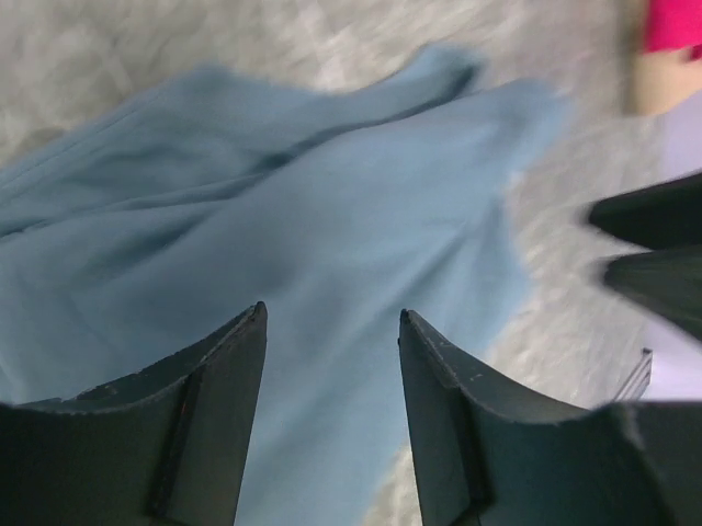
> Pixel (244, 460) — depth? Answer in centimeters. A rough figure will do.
approx. 12 cm
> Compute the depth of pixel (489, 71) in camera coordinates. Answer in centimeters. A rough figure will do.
approx. 31 cm
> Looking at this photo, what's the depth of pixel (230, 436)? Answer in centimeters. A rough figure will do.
approx. 11 cm
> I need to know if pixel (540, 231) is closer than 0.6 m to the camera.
yes
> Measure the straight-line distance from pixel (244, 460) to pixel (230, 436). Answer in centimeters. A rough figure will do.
approx. 2 cm
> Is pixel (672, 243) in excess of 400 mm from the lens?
no
